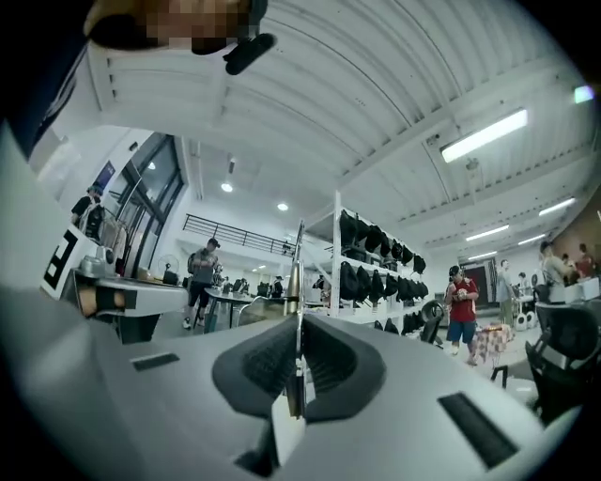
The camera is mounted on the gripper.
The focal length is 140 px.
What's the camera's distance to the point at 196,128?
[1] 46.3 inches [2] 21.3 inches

1

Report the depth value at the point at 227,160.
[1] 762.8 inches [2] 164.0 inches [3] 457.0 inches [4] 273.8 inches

2

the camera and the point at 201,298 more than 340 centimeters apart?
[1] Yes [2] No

2

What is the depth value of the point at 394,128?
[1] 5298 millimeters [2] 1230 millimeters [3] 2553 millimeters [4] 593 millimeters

2

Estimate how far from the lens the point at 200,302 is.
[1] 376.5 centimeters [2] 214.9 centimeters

2

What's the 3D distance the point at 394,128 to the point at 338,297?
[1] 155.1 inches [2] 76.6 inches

2

